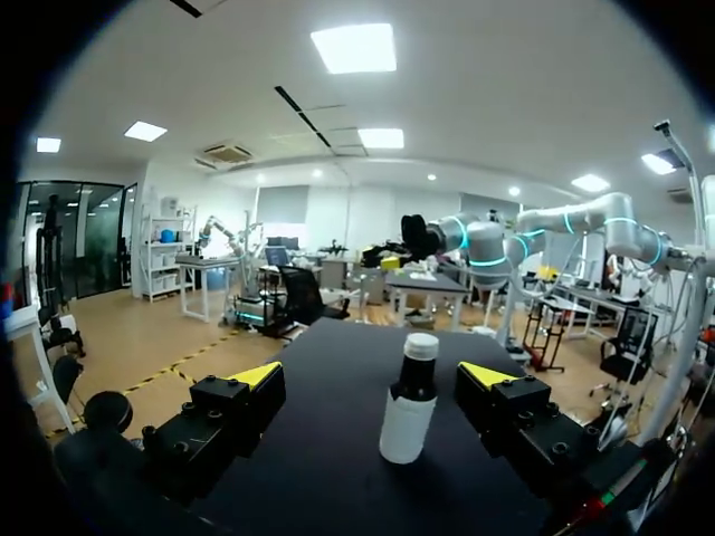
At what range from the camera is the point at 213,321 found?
104.38 inches

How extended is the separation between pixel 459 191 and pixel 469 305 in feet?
7.550

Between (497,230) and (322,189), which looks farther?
(322,189)

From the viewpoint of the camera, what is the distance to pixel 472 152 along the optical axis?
2656mm

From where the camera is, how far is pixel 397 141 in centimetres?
260.2

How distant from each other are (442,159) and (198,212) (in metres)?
4.644

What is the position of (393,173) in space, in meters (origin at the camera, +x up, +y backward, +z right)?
(1.782, -3.793, 0.487)

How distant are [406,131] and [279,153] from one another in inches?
81.41

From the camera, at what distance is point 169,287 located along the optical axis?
128.69 inches

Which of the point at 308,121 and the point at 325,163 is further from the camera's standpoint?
the point at 325,163

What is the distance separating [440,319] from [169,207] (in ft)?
16.648

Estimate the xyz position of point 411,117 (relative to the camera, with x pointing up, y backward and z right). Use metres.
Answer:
(1.705, -2.087, 0.494)

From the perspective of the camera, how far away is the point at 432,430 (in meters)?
0.345

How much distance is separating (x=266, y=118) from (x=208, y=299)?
304.7cm

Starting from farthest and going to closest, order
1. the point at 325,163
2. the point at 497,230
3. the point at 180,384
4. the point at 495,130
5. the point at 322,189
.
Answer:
1. the point at 322,189
2. the point at 325,163
3. the point at 495,130
4. the point at 180,384
5. the point at 497,230

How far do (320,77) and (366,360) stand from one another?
2.120m

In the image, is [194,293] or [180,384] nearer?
[180,384]

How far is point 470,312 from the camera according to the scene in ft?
13.295

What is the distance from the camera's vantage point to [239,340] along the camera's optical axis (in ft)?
7.484

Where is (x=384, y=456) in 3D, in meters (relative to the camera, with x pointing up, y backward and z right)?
(-0.264, -0.275, 0.028)

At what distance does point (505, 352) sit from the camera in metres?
0.675

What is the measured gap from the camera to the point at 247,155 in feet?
10.485

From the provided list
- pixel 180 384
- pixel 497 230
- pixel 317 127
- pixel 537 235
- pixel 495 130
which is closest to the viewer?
pixel 497 230
